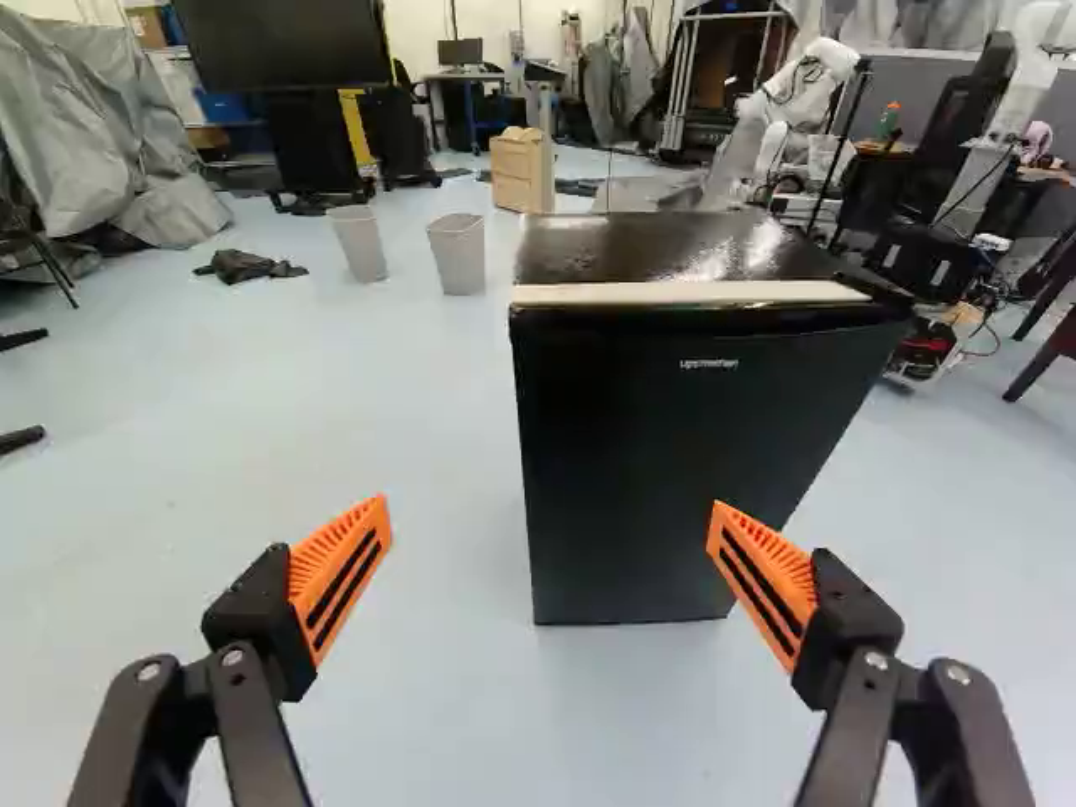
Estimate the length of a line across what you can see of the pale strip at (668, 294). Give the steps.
True size ≈ 42.4 cm
Edges: (511, 296), (859, 293)
Size in the image = √((859 - 511)² + (296 - 293)²) = 348 px
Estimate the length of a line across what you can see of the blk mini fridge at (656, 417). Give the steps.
True size ≈ 46.5 cm
Edges: (518, 422), (855, 411)
Size in the image = √((855 - 518)² + (422 - 411)²) = 337 px
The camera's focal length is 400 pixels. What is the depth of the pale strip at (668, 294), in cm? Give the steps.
Distance from the camera = focal length × true size / size in the image = 400 × 42.4 / 348 = 48.7 cm
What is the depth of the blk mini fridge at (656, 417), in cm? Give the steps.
Distance from the camera = focal length × true size / size in the image = 400 × 46.5 / 337 = 55.2 cm
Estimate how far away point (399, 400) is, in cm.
158.7
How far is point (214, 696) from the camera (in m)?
0.092
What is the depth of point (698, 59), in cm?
432.0
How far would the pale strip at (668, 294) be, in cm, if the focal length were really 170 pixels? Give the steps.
Distance from the camera = focal length × true size / size in the image = 170 × 42.4 / 348 = 20.7 cm
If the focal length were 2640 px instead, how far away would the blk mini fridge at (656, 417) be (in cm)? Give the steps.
Distance from the camera = focal length × true size / size in the image = 2640 × 46.5 / 337 = 364.3 cm
